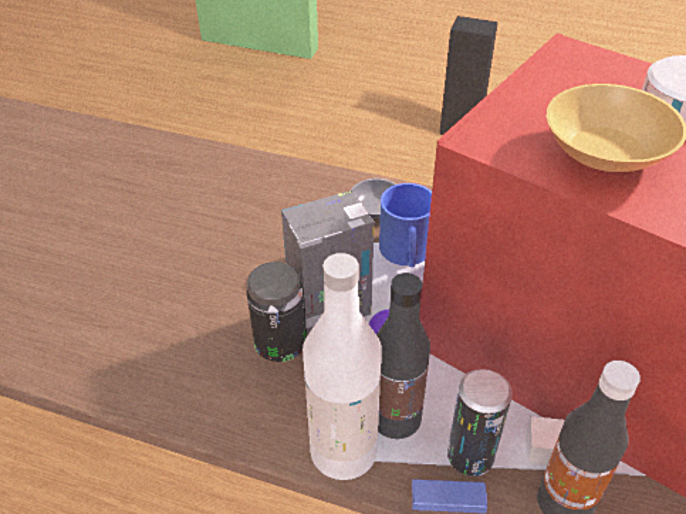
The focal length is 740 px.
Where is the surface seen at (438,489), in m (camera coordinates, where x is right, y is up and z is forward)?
(0.103, -0.251, 0.793)

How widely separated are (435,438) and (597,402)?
0.243 m

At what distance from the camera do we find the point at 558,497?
0.749 m

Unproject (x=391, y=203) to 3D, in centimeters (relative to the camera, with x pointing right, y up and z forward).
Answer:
(6.9, 7.5, 105.6)

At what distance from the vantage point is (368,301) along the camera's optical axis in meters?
0.965

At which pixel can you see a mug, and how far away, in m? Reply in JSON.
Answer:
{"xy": [401, 230], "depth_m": 1.005}

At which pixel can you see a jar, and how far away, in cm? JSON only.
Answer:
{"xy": [276, 311], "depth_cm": 86.1}

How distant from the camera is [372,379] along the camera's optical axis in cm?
70.5

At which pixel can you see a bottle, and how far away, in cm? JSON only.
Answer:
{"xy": [402, 359], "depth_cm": 75.0}

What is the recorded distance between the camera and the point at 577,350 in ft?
2.525

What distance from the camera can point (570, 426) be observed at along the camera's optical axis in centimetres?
69.5

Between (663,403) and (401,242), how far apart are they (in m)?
0.406

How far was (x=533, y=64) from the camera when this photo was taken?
82.6 cm

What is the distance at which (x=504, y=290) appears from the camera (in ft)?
2.577

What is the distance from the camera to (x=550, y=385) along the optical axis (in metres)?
0.829

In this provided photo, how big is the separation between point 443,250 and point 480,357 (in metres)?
0.153
